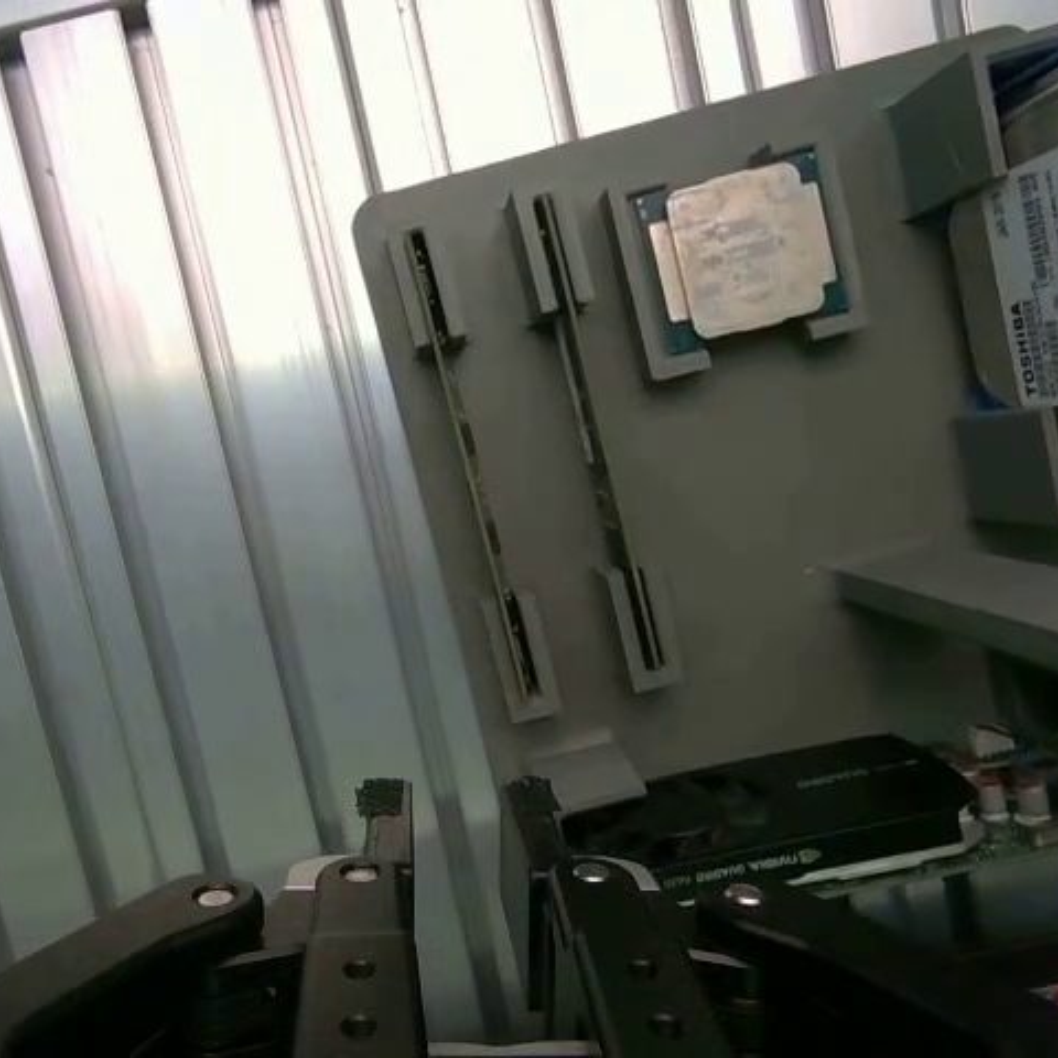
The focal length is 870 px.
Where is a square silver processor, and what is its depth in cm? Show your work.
Location: (752, 243)
Edges: (736, 172), (770, 324)
Size in the image = √((770 − 736)² + (324 − 172)²) = 156 px
True size ≈ 4.4 cm
Depth = focal length × true size ÷ size in the image = 870 × 4.4 ÷ 156 = 24.5 cm
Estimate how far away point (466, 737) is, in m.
0.279
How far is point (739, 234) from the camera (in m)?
0.243
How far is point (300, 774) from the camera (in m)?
0.281
